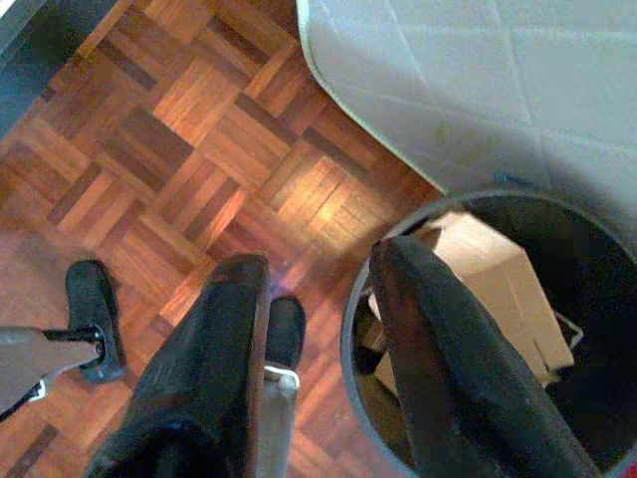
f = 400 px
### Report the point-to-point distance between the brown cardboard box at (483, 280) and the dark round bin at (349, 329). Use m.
0.192

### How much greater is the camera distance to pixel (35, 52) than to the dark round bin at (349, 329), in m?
0.267

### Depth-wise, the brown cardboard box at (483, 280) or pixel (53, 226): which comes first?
brown cardboard box at (483, 280)

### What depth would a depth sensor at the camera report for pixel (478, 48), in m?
0.309

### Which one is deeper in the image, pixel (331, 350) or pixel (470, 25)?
pixel (331, 350)

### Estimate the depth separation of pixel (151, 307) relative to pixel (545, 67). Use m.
0.383

